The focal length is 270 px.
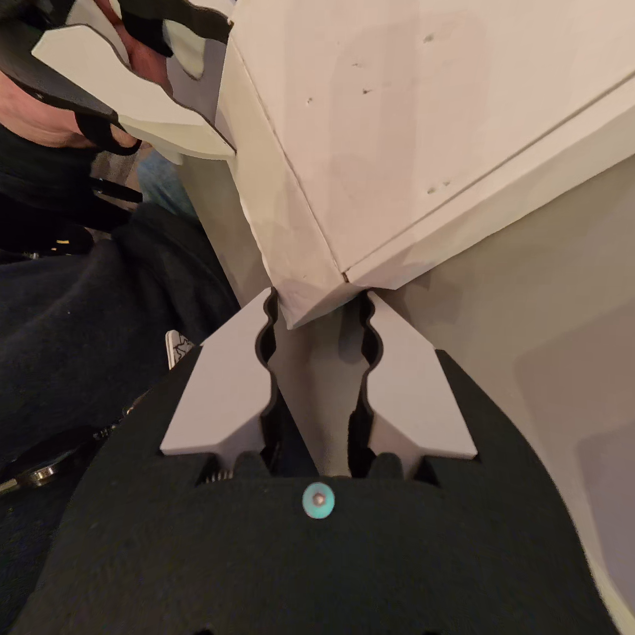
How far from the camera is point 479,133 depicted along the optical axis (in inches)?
2.94

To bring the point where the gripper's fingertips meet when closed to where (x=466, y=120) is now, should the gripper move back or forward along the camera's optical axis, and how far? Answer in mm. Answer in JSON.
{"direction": "back", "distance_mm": 76}

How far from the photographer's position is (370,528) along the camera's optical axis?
4.6cm

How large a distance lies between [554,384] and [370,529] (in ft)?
0.354

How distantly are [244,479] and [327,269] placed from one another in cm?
7.9

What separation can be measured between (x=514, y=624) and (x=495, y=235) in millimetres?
125

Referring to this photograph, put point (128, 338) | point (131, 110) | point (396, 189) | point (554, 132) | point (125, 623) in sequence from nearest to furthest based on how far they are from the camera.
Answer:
point (125, 623)
point (554, 132)
point (396, 189)
point (131, 110)
point (128, 338)

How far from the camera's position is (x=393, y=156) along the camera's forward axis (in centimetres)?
9.0

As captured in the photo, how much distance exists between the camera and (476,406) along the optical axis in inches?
2.85

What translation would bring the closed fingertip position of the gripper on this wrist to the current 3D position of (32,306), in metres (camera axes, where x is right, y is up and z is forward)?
(-0.202, -0.007, 0.036)

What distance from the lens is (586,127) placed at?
0.063 metres

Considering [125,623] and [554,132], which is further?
[554,132]

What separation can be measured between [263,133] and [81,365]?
0.185 meters

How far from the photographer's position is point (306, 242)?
118mm

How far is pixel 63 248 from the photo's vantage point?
1.010ft

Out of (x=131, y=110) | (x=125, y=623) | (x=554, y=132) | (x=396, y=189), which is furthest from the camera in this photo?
(x=131, y=110)

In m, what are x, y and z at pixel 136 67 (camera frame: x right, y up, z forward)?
(-0.120, 0.166, 0.177)

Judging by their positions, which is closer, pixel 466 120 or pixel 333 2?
pixel 466 120

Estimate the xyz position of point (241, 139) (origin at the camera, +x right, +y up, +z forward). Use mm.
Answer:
(-42, 97, 145)

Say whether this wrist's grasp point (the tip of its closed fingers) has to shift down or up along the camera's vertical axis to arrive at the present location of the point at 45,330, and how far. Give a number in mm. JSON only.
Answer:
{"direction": "down", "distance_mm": 24}

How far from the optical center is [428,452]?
2.44 inches

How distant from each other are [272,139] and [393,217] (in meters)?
0.076

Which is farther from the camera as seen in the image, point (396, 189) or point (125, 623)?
point (396, 189)

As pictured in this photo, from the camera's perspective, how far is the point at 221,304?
227 mm

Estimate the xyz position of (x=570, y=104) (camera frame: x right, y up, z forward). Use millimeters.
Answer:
(61, 51, 64)

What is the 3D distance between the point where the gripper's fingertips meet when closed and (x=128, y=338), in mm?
155

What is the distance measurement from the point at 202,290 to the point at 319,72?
0.593ft
